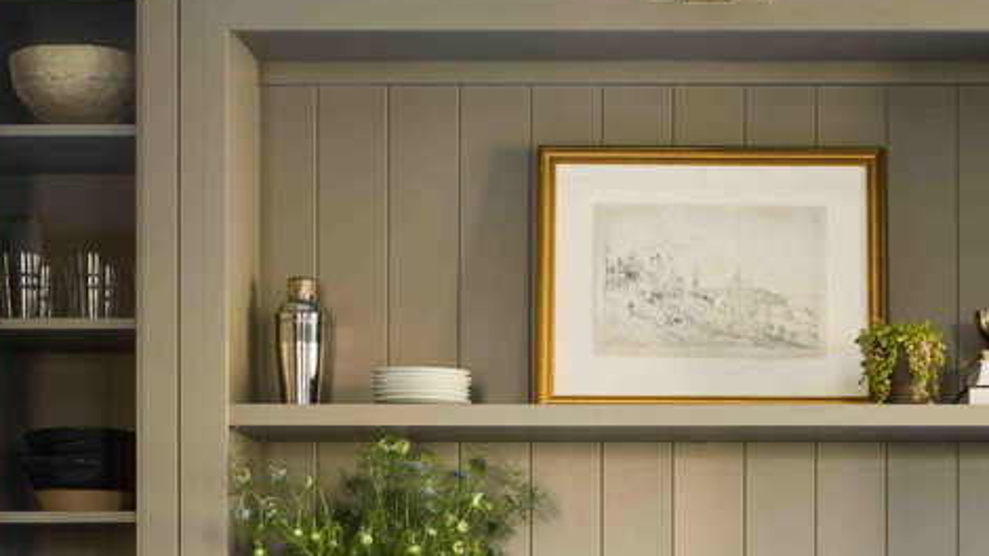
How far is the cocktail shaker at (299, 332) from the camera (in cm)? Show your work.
Endpoints: (299, 276), (299, 404)
Real size ≈ 21.5 cm
Size in pixels = 404 - 276 = 128 px
Focal length ≈ 1910 px
Distance = focal length * real size / size in pixels = 1910 * 21.5 / 128 = 320.8 cm
